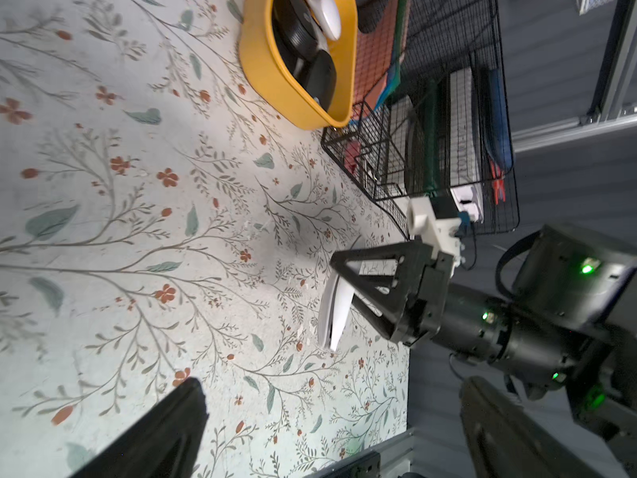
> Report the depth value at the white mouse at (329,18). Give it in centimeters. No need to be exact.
I'd estimate 36 centimetres.
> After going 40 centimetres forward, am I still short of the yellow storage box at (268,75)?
no
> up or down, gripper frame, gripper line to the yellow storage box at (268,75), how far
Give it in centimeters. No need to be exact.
You need 11 centimetres up.
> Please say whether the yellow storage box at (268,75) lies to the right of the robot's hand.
no
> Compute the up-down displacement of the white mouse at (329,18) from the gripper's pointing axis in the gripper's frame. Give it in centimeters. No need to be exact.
A correction of 17 centimetres up.
